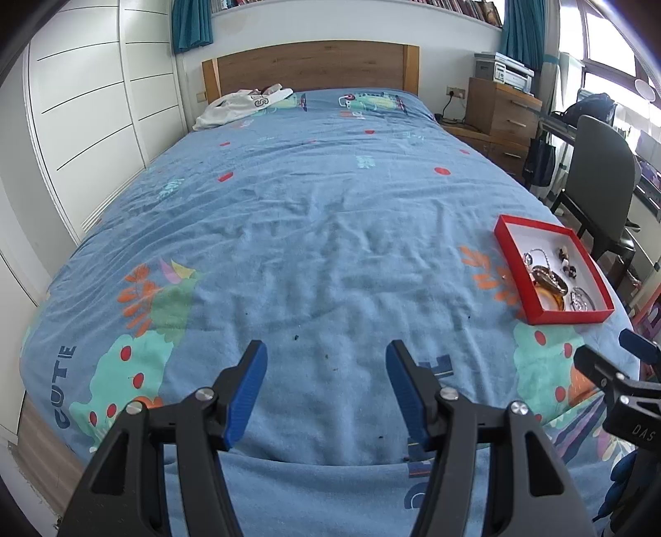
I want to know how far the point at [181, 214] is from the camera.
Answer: 449 millimetres
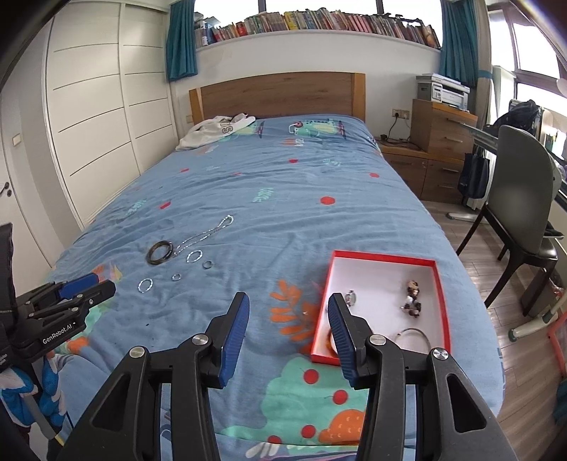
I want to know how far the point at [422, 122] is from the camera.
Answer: 1326 millimetres
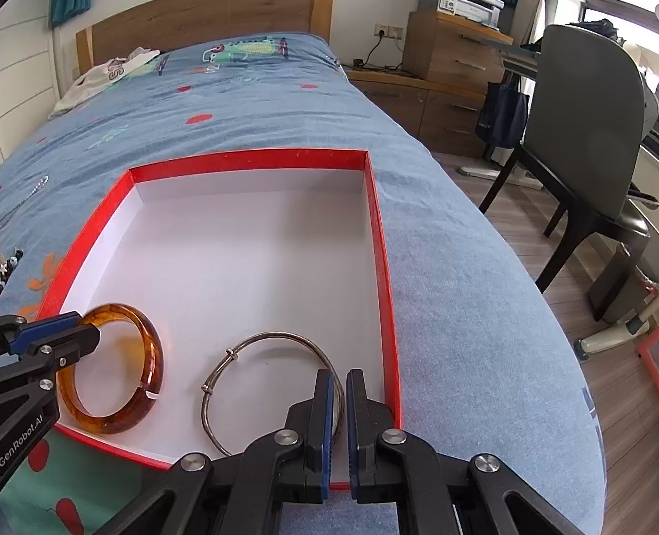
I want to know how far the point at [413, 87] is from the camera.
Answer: 1303 millimetres
